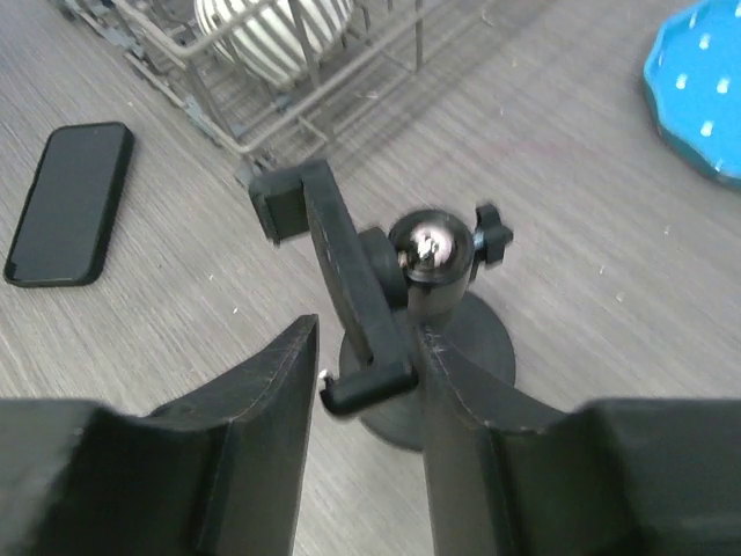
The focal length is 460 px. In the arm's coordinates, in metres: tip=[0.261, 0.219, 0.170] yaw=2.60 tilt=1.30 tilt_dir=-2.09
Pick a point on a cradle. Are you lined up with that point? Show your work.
Cradle: at (343, 260)
Going straight down, the gripper lands at: (363, 332)
Error right in the picture ≈ -0.001 m
Error up in the picture ≈ 0.010 m
Picture right, in the arm's axes = (cos(yaw), sin(yaw)) = (cos(2.60), sin(2.60)) = (-0.857, 0.516)
Picture up, in the arm's axes = (-sin(yaw), cos(yaw)) = (-0.516, -0.857)
Move = error right * picture right + error up * picture up = -0.001 * (-0.857, 0.516) + 0.010 * (-0.516, -0.857) = (-0.004, -0.009) m
New position = tip + move = (0.261, 0.219) + (-0.004, -0.009) = (0.257, 0.210) m
Length of the move = sqrt((-0.004)^2 + (-0.009)^2) = 0.010 m
Lined up (within 0.02 m)? 0.010 < 0.02, so yes
